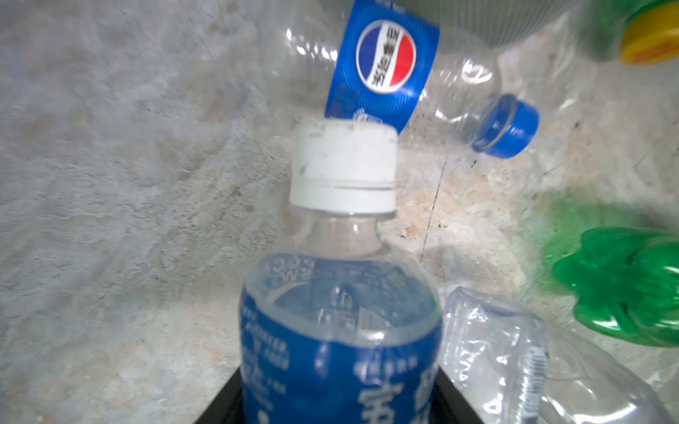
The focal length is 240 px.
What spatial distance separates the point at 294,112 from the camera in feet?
0.52

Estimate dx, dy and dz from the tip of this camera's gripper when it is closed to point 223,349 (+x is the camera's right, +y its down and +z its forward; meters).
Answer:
(-0.074, 0.031, 0.066)

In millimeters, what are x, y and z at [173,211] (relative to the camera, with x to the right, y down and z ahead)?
(-106, -4, 157)

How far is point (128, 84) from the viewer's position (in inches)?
6.06

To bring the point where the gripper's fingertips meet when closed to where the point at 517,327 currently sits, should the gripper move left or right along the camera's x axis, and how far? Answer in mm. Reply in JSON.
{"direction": "right", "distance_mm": 95}

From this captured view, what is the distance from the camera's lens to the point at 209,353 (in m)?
0.16

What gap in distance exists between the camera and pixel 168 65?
0.509ft

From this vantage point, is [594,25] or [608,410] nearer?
[608,410]

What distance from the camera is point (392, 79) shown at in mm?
107

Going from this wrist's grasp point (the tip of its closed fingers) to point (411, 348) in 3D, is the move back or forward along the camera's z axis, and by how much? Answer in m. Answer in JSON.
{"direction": "back", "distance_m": 0.041}

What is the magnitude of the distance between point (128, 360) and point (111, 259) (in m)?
0.06

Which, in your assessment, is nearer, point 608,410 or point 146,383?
point 608,410

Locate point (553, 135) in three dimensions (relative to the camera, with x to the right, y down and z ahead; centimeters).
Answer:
(15.7, -5.5, 17.0)

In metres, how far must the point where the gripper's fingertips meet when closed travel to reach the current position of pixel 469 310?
0.08

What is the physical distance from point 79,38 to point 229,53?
0.306ft

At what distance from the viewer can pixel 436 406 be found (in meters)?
0.06

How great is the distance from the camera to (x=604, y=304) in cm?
13.5

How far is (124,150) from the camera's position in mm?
155

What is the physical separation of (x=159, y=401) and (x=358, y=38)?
233 millimetres

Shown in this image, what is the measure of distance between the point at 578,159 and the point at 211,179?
25.8 cm

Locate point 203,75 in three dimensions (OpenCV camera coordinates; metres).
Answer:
(-0.086, -0.088, 0.156)

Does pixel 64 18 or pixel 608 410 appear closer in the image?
pixel 608 410

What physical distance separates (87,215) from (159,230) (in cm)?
4.6

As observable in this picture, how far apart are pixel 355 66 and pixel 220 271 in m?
0.14

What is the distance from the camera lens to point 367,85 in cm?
10.8
